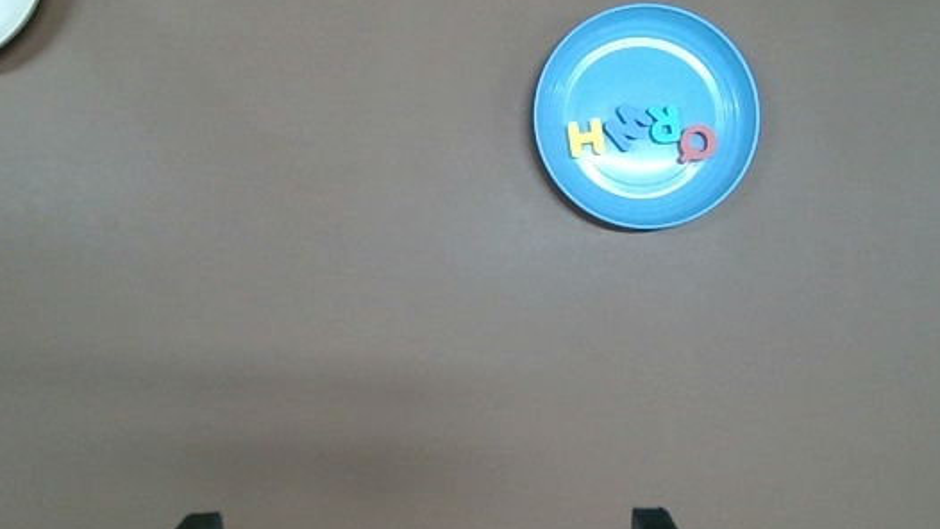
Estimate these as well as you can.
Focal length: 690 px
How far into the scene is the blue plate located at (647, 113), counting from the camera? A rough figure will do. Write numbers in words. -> sixty-two centimetres
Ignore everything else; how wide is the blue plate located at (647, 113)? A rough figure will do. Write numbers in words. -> twenty centimetres
